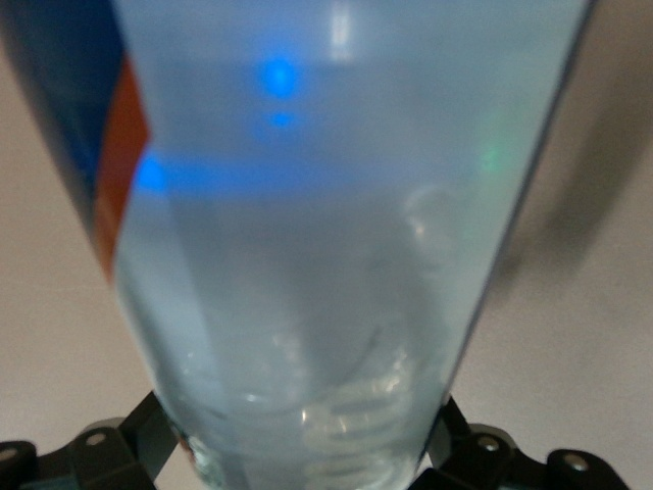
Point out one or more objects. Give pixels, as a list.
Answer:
- clear plastic can (327,204)

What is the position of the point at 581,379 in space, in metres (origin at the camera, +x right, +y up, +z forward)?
(0.105, -0.054, 0.164)

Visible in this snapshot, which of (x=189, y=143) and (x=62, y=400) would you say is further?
(x=62, y=400)

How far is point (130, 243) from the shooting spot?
4.78 inches

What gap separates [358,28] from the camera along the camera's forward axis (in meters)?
0.086

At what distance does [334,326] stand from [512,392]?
0.106 m

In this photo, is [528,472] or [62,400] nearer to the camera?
[528,472]

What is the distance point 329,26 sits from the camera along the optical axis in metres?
0.086

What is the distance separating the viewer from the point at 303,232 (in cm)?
10.7

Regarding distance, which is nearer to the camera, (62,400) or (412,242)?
(412,242)

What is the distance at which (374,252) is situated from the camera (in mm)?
115

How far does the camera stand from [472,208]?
116 millimetres

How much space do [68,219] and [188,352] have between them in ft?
0.208

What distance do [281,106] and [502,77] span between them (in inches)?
2.12

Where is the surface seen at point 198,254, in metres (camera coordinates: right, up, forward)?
(-0.037, -0.001, 0.110)

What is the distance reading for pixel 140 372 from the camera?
19.3cm

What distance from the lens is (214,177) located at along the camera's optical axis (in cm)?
10.2
